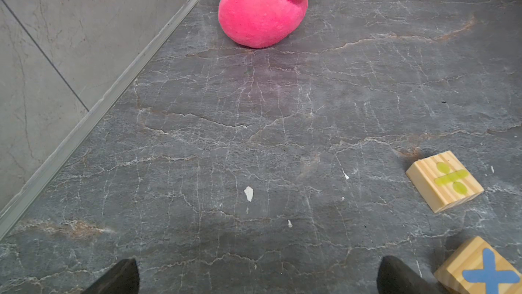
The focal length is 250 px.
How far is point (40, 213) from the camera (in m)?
0.173
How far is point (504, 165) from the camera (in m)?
0.179
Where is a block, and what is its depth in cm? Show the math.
Pixel: (441, 178)
Edges: (422, 196), (463, 166)
Size in pixels = √((463 - 422)² + (196 - 166)²) = 51 px
Physical size ≈ 3.3 cm
Distance from the camera = focal length × physical size / size in pixels = 250 × 3.3 / 51 = 16.2 cm
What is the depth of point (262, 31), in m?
0.238
